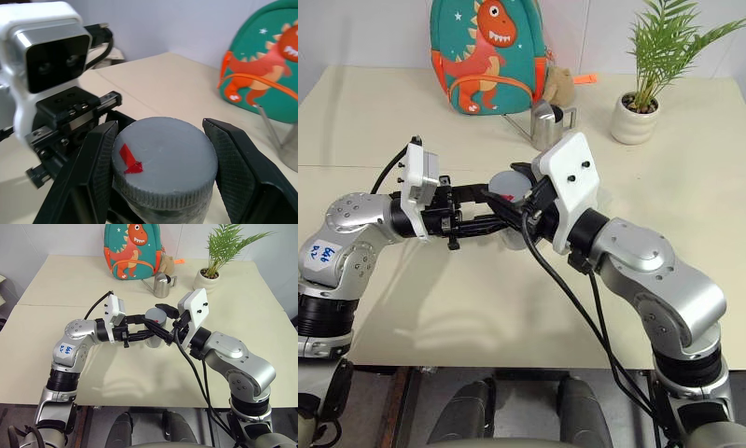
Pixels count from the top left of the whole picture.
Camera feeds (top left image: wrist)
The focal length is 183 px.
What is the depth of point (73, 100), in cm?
12.9
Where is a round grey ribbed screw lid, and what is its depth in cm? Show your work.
Location: (165, 161)
Opposite edges: (112, 163), (216, 163)
Apparent size = 216 - 112 = 104 px
Real size ≈ 4.4 cm
Depth = focal length * real size / apparent size = 183 * 4.4 / 104 = 7.7 cm
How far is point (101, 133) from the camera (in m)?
0.078
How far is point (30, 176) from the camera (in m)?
0.133
